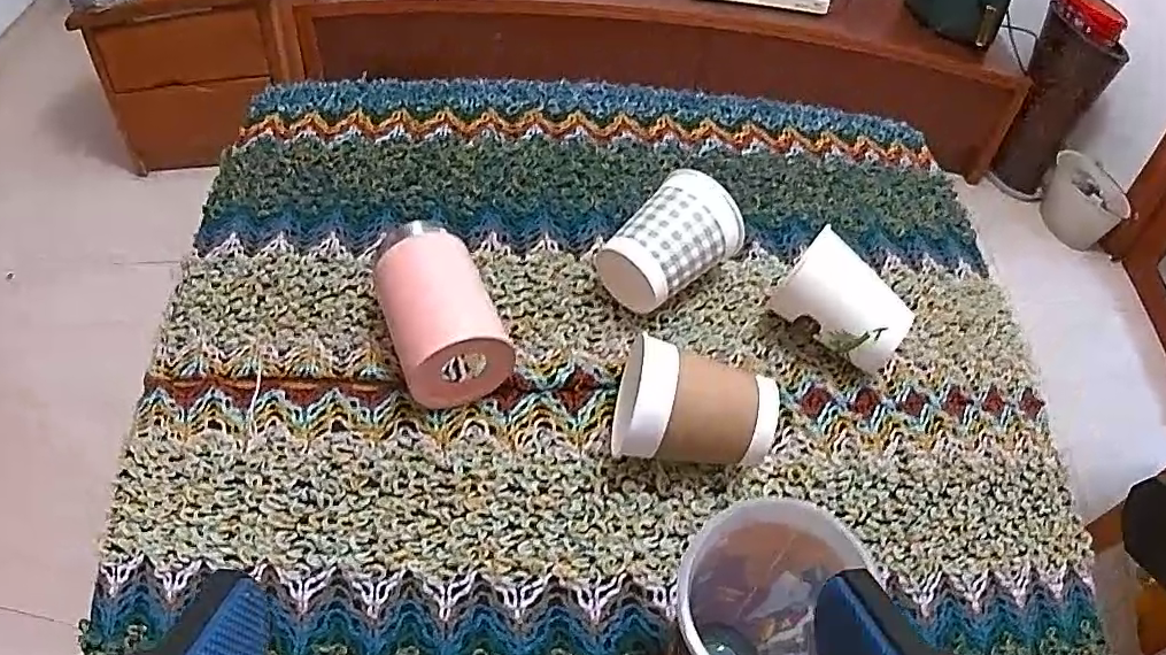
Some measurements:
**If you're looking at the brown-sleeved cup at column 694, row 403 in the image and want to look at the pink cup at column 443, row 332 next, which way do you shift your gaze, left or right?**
Left.

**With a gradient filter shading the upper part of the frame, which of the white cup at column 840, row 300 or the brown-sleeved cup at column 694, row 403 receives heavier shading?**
The white cup.

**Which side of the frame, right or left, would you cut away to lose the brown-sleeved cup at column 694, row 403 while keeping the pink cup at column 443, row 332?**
Right.

